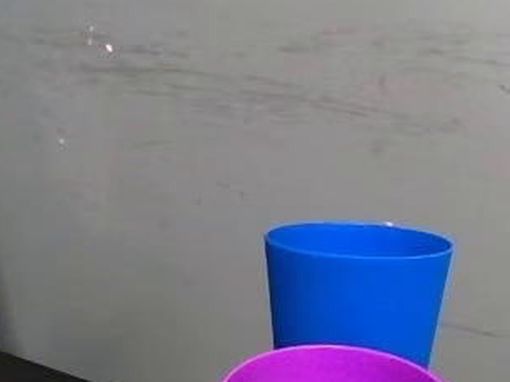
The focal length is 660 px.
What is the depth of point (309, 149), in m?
0.621
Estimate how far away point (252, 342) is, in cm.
73.2
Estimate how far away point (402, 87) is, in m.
0.560
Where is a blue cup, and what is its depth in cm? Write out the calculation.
Location: (355, 284)
Edges: (269, 278), (441, 299)
Size in pixels = √((441 - 269)² + (299 - 278)²) = 173 px
Actual size ≈ 6.1 cm
Depth = focal length · actual size / size in pixels = 660 · 6.1 / 173 = 23.3 cm
